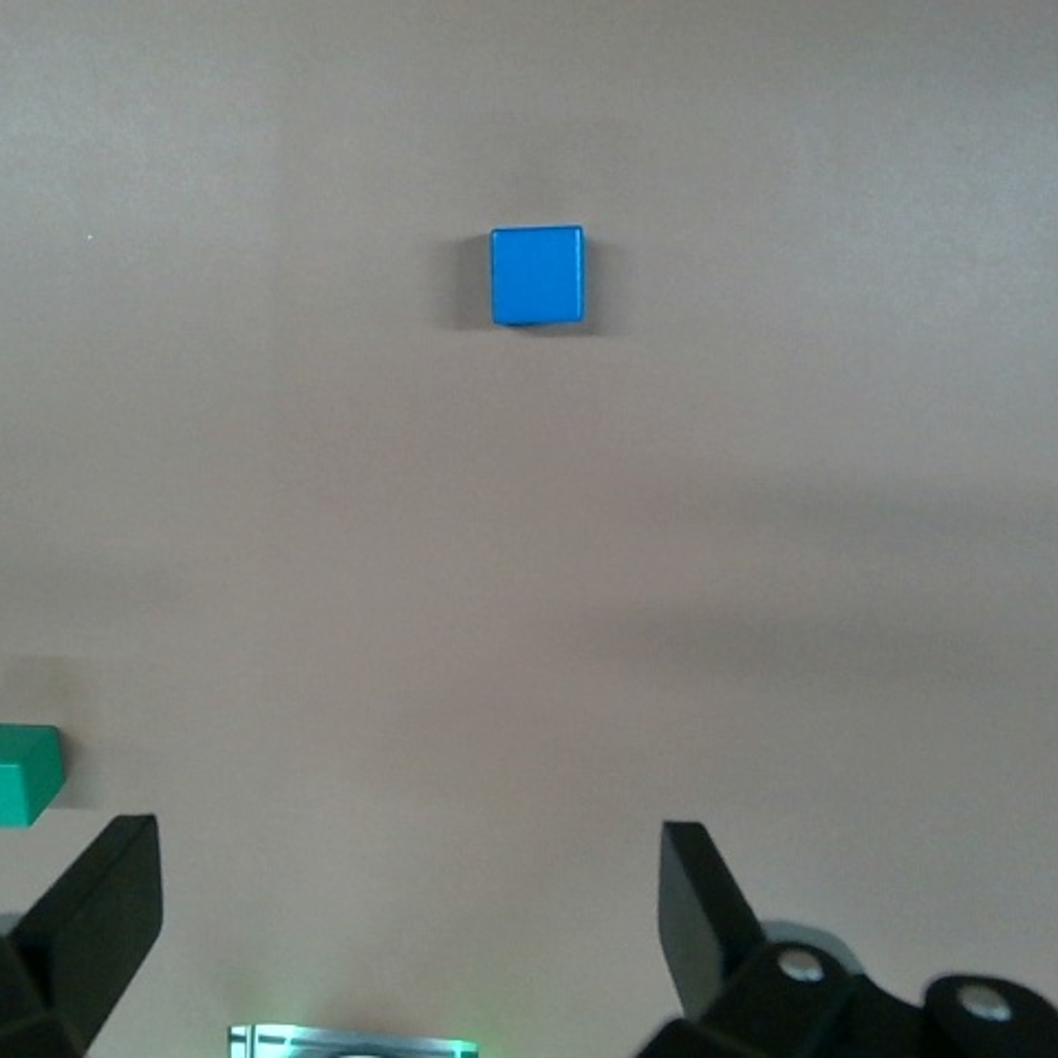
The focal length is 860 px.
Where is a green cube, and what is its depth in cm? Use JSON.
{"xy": [7, 776], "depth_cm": 54.9}
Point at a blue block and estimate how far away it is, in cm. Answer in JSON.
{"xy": [536, 263], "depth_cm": 45.2}
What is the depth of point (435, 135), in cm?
48.2
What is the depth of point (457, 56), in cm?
47.0
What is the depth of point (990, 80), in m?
0.472
